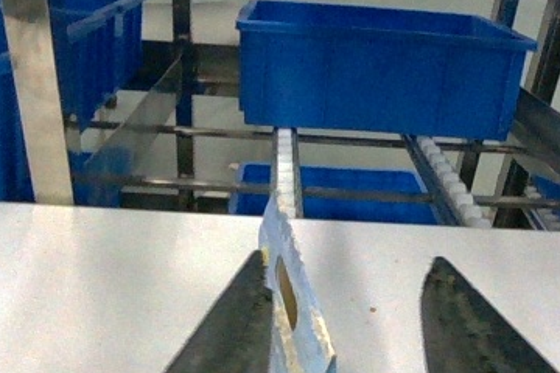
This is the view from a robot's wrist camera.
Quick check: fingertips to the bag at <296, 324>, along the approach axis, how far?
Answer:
It's 145 mm.
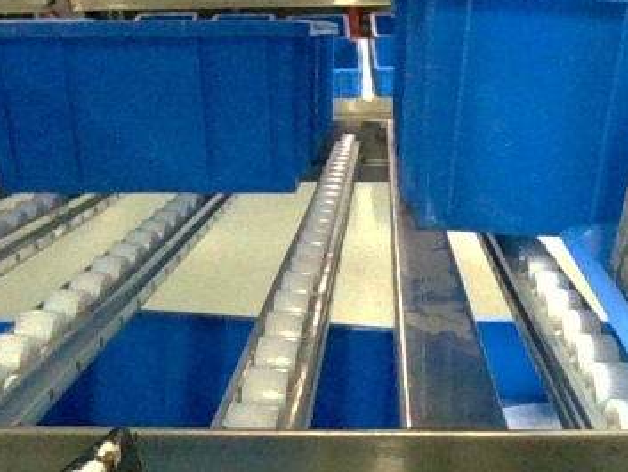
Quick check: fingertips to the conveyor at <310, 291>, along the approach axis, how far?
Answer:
It's 328 mm.
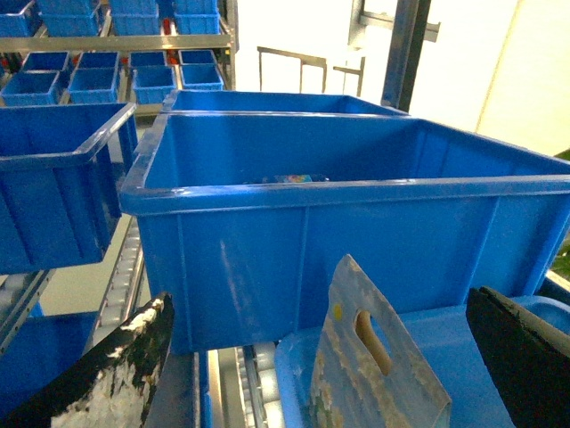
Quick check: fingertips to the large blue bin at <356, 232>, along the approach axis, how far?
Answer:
It's 188 mm.
